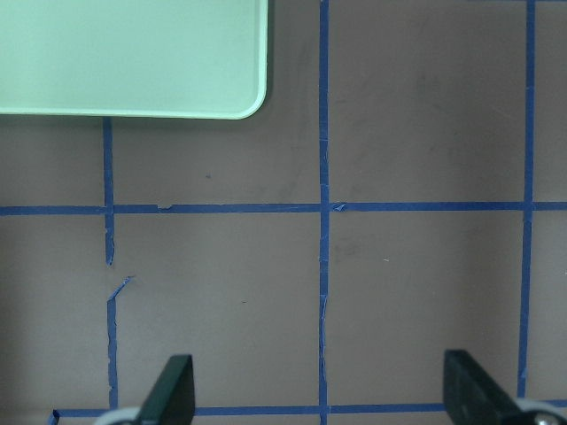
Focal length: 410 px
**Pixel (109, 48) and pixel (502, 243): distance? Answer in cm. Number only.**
49.6

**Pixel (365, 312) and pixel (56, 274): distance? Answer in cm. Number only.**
35.5

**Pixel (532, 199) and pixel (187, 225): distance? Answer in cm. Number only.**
39.7

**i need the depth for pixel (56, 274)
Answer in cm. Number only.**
46.5

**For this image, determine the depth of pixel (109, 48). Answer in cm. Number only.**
45.1

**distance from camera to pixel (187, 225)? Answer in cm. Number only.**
46.6

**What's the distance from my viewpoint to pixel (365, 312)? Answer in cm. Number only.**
47.7

